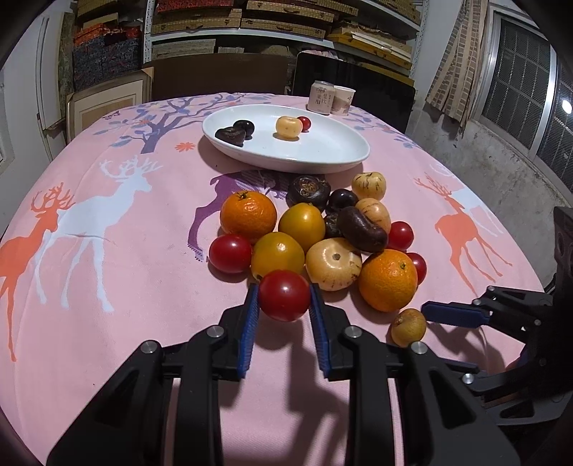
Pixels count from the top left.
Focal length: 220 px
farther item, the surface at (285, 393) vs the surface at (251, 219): the surface at (251, 219)
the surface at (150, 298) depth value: 0.129 m
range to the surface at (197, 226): 0.186 m
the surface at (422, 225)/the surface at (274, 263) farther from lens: the surface at (422, 225)
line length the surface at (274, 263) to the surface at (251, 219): 0.042 m
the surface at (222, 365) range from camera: 0.065 m
